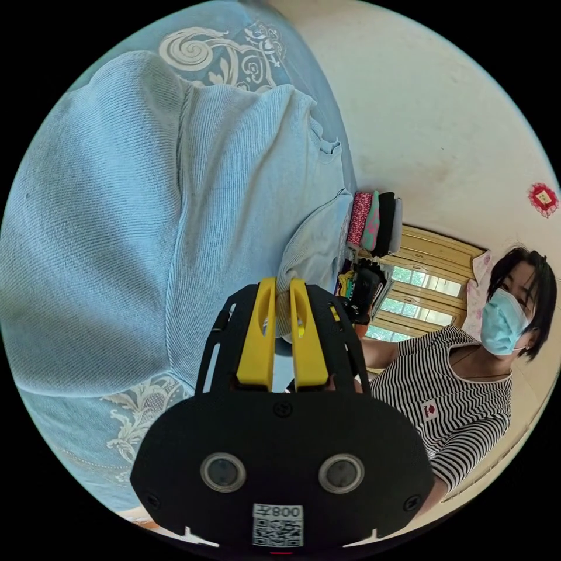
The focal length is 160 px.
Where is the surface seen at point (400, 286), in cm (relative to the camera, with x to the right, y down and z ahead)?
(137.8, 0.1, 163.3)

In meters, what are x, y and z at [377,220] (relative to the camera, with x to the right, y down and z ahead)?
(0.572, -0.401, 0.852)

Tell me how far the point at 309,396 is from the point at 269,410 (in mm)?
15

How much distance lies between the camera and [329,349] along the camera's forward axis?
0.073 metres

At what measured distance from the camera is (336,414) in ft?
0.146

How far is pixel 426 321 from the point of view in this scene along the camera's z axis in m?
1.515

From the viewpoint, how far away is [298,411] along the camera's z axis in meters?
0.046

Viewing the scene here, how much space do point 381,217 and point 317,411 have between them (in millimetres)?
1097

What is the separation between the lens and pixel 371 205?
0.850 meters

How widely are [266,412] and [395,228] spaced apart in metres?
1.101

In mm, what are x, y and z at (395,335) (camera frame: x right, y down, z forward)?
(1449, 635, 1768)

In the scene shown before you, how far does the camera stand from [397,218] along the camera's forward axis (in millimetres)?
794

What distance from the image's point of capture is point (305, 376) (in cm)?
6.4

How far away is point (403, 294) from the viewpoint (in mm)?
1625

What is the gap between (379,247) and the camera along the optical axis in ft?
2.943
